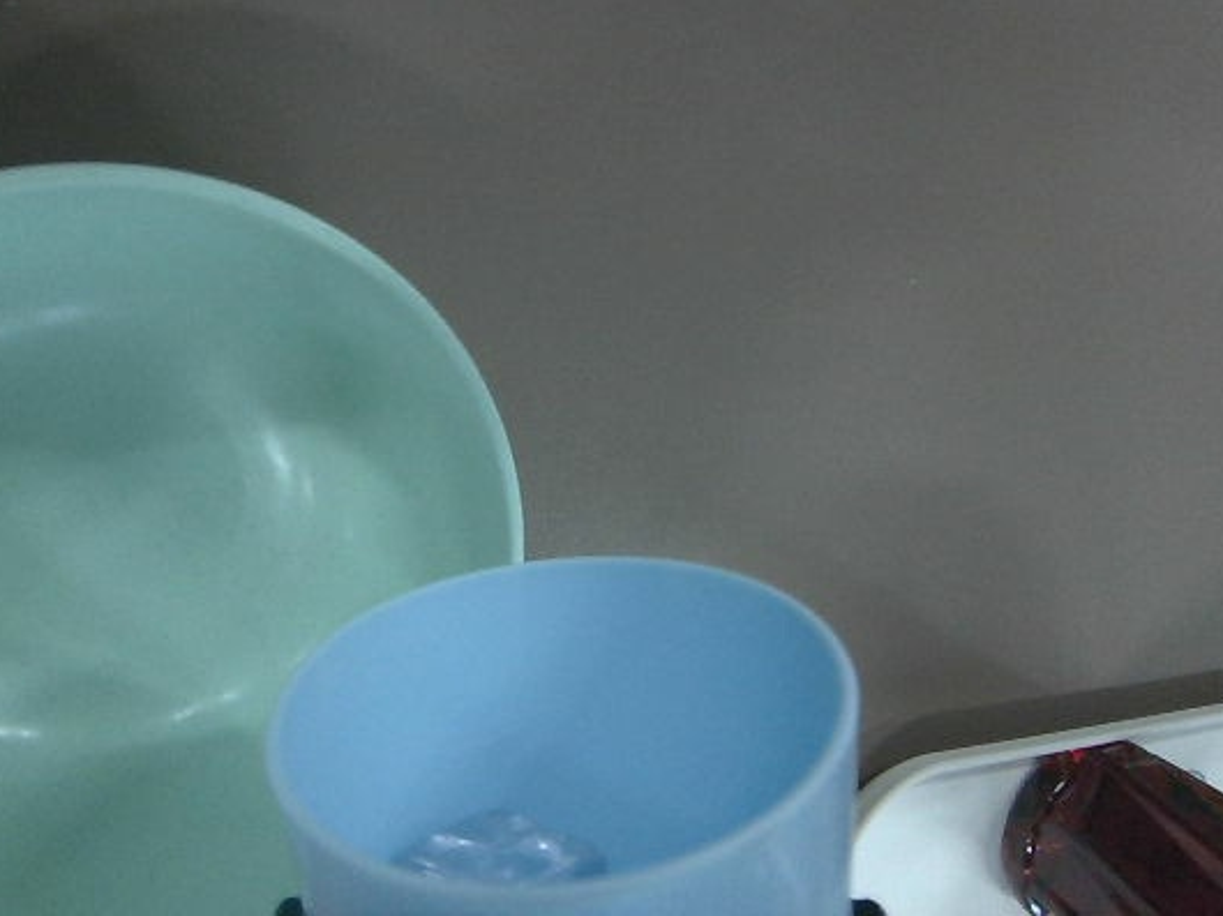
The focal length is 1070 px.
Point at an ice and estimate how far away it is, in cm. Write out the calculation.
Position in the image: (497, 847)
Edges: (417, 841), (601, 853)
Apparent size = √((601 - 417)² + (853 - 841)²) = 184 px
Physical size ≈ 3.0 cm
Depth = focal length · physical size / apparent size = 1070 · 3.0 / 184 = 17.4 cm
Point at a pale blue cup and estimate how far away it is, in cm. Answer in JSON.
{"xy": [651, 707], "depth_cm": 17.4}
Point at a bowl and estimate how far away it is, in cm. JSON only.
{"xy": [114, 430], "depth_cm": 21.0}
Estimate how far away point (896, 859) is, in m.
0.325
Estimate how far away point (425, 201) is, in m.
0.230
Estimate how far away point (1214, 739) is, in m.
0.370
